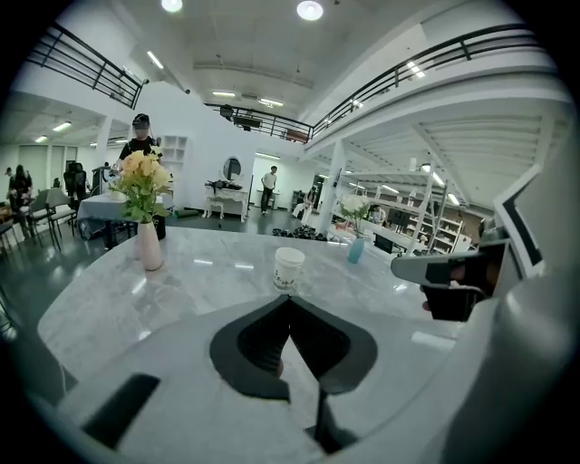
Prompt: Measure point (227, 249) to point (278, 123), straight line. (Unit: metres) Return JSON.
Response: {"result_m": 5.49}

Prompt: Compare point (382, 327) with point (227, 249): which one is closer to the camera? Return JSON.
Response: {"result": "point (382, 327)"}

Prompt: Tell me the distance from the camera to point (278, 123). (Unit: metres) Return JSON.
Response: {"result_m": 4.31}

Prompt: Distance to point (286, 181) exceeds distance to point (178, 216) by how much? (Unit: metres) Return JSON.
Response: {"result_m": 2.77}

Prompt: Tell me how far into the scene point (296, 107) sits, measured from the camera. (Unit: metres) Return JSON.
Response: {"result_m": 4.31}

Prompt: Looking at this photo, what's the depth of point (287, 103)? (Unit: metres) Return JSON.
Response: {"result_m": 4.17}

